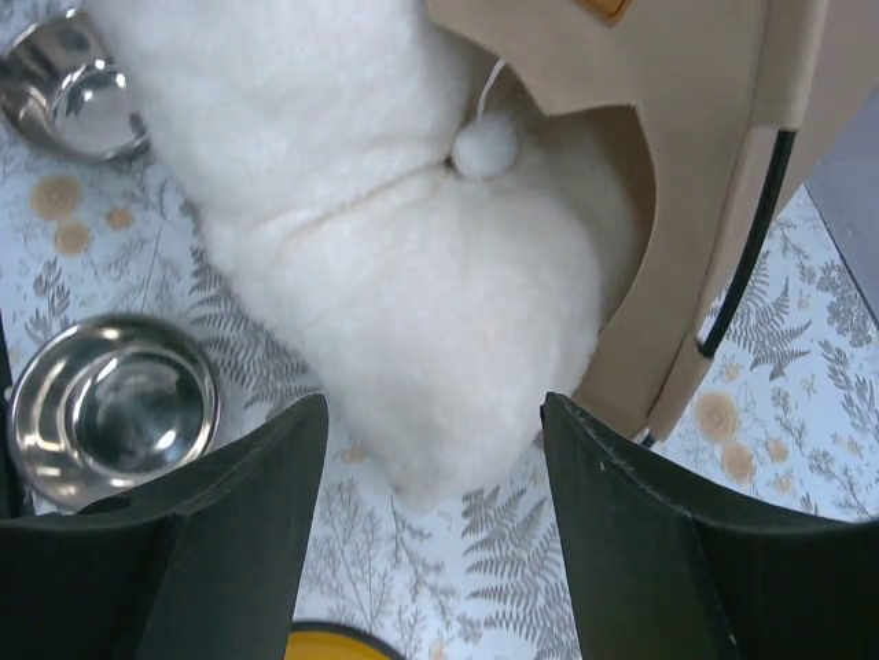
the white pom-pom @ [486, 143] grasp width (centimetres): 4.3
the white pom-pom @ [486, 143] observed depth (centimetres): 32.6
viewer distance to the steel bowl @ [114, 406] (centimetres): 40.4
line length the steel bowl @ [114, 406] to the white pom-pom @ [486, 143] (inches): 13.1
